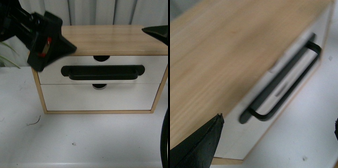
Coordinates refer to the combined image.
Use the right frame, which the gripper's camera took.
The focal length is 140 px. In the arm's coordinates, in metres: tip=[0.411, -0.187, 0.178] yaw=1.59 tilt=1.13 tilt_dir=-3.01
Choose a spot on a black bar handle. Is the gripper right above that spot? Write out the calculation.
Black bar handle: at (259, 117)
Going straight down, the gripper lands at: (291, 159)
Offset right in the image ≈ -0.035 m
Offset up in the image ≈ 0.036 m
Image right, in the arm's axes = (cos(yaw), sin(yaw)) = (cos(1.59), sin(1.59)) = (-0.019, 1.000)
Image up, in the arm's axes = (-sin(yaw), cos(yaw)) = (-1.000, -0.019)
Move = offset right × image right + offset up × image up = -0.035 × (-0.019, 1.000) + 0.036 × (-1.000, -0.019) = (-0.035, -0.036) m
Goal = tip + move = (0.411, -0.187) + (-0.035, -0.036) = (0.376, -0.223) m
Distance to move = √((-0.035)² + (-0.036)²) = 0.050 m
Lined up (within 0.02 m)? 0.050 ≥ 0.02, so no
